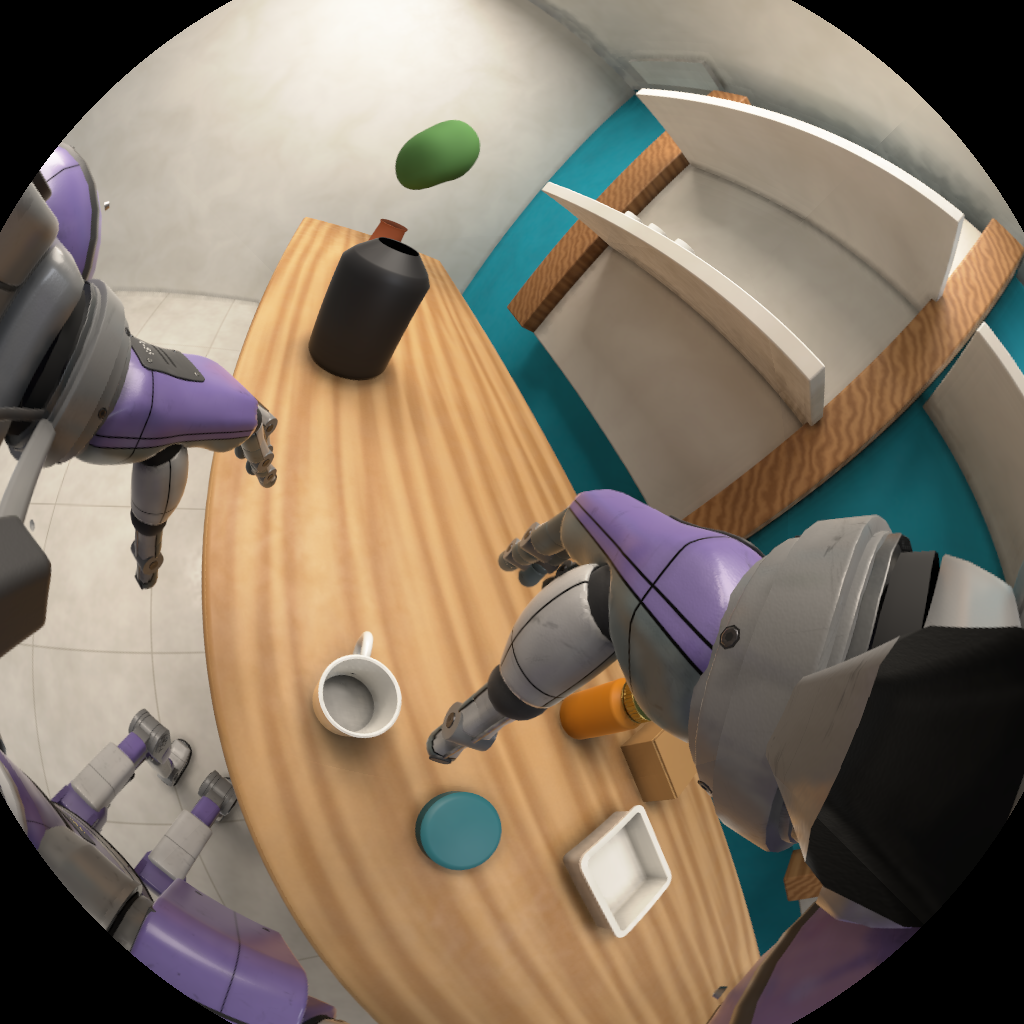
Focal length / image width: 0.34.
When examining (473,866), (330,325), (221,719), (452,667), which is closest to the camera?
(221,719)

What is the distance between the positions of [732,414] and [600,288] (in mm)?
851

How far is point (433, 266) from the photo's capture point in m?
1.428

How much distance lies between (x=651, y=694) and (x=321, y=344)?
0.733m

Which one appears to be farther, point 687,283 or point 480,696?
point 687,283

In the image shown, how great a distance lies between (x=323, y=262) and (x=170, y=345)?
1.501 m

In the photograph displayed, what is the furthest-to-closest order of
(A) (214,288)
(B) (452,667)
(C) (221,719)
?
(A) (214,288)
(B) (452,667)
(C) (221,719)

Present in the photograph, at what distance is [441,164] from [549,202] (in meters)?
1.534

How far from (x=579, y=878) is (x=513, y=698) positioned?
50.0cm

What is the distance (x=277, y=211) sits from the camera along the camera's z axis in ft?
4.502

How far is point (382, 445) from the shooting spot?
23.11 inches

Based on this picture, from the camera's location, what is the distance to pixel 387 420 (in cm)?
63.0

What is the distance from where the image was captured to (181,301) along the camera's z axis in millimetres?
1398

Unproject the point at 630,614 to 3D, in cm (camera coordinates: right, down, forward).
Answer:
(2.5, 2.1, 6.9)

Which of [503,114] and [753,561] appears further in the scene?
[503,114]

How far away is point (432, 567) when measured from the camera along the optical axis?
1.675 feet

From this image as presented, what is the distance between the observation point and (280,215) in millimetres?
1410

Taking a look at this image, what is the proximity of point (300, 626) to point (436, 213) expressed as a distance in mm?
2832

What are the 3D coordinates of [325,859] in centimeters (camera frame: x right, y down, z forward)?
(-19.2, 35.7, 19.6)

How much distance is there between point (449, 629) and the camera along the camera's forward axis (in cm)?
46.7

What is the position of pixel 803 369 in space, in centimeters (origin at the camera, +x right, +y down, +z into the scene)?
(53.8, -26.3, 45.4)

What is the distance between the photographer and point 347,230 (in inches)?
46.00
